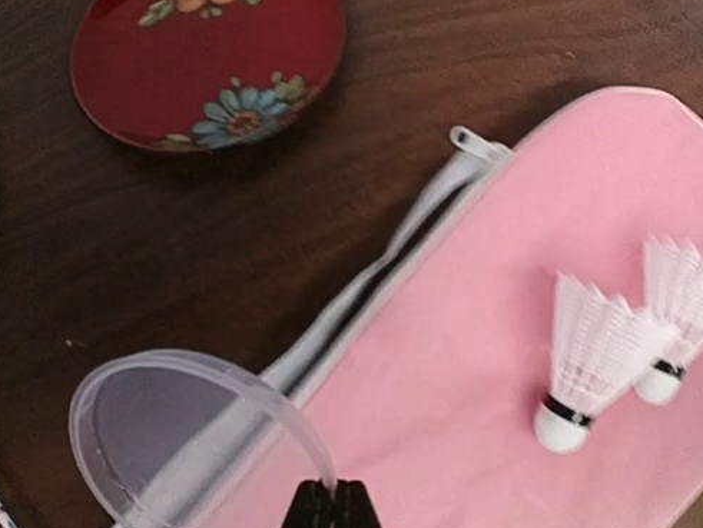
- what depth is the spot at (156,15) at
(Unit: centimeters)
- About 24.3 centimeters from the camera.
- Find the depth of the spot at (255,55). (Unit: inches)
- Its depth is about 9.5 inches.
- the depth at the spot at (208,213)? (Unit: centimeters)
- It's roughly 22.9 centimeters from the lens.
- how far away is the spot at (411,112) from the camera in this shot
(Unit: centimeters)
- That's 24.9 centimeters.
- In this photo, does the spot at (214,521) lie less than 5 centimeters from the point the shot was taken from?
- No.
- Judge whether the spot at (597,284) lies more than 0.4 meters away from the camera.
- No.
